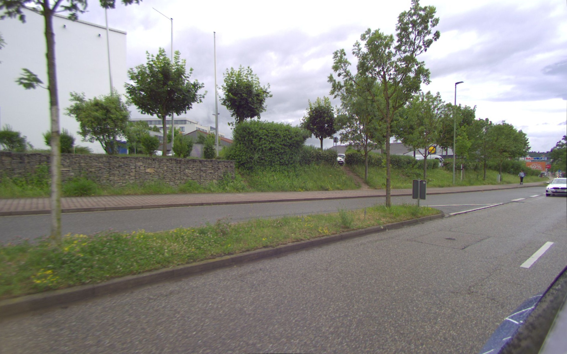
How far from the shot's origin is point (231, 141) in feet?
59.5

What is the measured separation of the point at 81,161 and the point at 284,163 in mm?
10837

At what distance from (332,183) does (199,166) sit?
9.29 meters

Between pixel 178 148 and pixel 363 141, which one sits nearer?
pixel 178 148

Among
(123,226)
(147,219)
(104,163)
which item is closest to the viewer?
(123,226)

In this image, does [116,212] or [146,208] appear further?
[146,208]

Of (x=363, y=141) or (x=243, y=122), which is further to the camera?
(x=363, y=141)

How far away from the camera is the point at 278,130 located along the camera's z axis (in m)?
18.0

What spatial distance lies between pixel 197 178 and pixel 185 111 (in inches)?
170

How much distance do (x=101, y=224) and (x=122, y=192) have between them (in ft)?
17.2

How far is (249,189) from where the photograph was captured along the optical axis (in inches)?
600

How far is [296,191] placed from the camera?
1616cm

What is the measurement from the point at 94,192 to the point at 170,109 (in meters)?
7.05

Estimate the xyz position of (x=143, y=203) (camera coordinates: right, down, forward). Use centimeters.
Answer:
(-427, 92, 919)

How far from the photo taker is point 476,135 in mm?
40534

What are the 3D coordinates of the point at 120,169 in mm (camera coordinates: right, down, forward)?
(-6713, -156, 12370)

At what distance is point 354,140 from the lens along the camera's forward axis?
75.8 feet

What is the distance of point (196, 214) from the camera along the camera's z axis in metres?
8.49

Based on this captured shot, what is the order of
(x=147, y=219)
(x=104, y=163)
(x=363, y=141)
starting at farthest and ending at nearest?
(x=363, y=141) → (x=104, y=163) → (x=147, y=219)

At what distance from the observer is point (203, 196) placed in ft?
39.6

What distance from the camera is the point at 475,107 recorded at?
4758cm

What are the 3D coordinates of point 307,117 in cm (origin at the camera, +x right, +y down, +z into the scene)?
(229, -444, 2409)

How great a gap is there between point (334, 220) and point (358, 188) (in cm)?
1294
